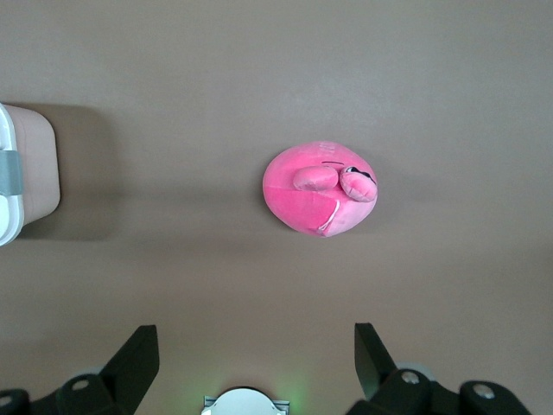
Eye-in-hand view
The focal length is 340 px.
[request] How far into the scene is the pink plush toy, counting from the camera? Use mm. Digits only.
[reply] 443
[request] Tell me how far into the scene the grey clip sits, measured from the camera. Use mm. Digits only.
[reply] 471
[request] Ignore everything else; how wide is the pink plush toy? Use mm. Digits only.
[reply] 172
